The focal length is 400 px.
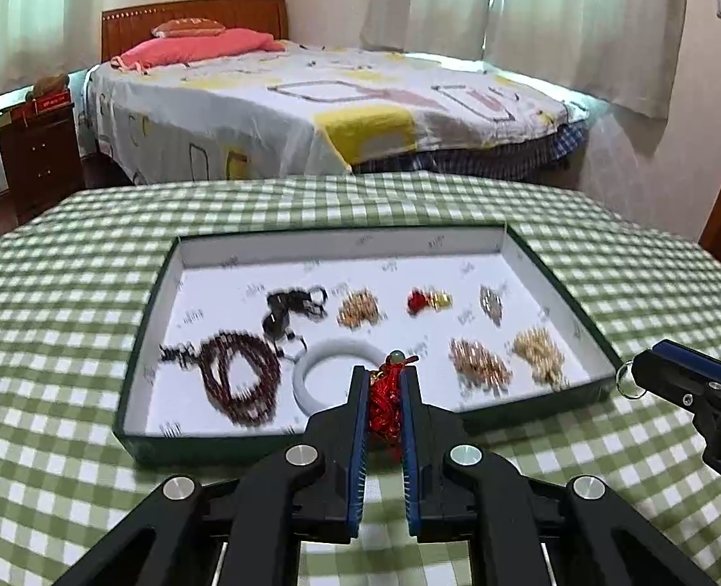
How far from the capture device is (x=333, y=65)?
128.1 centimetres

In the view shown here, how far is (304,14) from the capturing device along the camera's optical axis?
2290 mm

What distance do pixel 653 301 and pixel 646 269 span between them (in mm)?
80

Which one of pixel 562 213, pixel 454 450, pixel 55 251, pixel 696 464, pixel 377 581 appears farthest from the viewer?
pixel 562 213

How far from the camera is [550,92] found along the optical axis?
4.820ft

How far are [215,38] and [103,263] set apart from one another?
203.1 centimetres

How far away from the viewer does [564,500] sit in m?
0.060

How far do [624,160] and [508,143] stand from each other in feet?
2.805

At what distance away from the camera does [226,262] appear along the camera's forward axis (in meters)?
0.359

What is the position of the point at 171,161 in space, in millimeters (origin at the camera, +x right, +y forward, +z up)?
(-524, 957, 355)

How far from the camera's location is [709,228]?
119.8 centimetres

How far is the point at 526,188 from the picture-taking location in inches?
24.68

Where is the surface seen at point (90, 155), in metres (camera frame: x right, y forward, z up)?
(-1.678, 1.903, 0.821)

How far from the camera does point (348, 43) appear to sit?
2162 mm

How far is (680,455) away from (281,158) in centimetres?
66.5

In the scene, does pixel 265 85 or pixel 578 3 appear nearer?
pixel 265 85

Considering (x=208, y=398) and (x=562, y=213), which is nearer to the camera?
(x=208, y=398)
